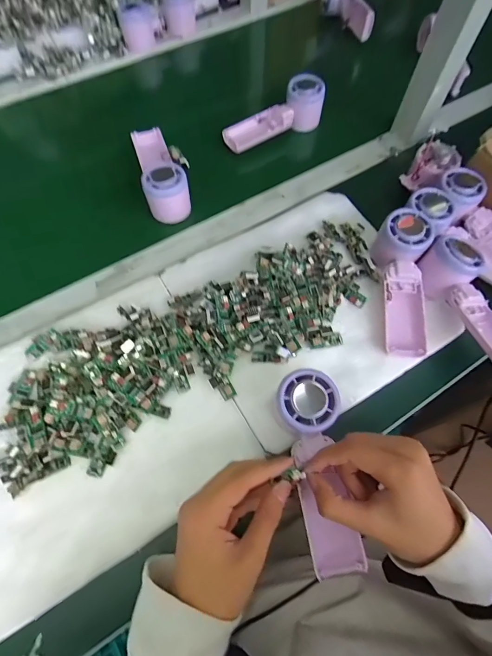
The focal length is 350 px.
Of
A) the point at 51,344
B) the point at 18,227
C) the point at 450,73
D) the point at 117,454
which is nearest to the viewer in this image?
the point at 117,454

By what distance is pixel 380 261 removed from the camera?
1.378ft

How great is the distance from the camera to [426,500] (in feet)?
0.842

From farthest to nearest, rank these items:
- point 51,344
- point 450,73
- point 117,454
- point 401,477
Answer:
point 450,73 → point 51,344 → point 117,454 → point 401,477

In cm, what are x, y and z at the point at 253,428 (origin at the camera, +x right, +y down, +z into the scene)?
(0.7, 10.2, 35.1)

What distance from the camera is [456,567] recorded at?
259 mm

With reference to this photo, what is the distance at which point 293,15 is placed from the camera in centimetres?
72.4

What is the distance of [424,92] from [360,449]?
0.467m

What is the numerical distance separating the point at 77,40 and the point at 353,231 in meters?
0.588

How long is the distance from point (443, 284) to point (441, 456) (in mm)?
351

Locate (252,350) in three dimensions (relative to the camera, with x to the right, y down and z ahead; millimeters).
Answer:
(7, 24, 373)

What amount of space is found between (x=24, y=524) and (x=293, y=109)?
0.605 metres

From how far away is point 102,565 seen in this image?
0.303m

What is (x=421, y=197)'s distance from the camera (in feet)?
1.339

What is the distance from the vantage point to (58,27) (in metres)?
0.584

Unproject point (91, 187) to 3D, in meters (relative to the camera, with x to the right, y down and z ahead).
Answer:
(-0.345, -0.314, 0.776)

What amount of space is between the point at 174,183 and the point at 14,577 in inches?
16.92

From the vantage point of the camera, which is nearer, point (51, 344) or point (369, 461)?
point (369, 461)

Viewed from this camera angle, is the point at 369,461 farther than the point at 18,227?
No

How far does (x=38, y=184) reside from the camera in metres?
0.756

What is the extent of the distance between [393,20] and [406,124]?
556mm

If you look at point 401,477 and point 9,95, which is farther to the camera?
point 9,95

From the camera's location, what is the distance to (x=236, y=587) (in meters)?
0.254
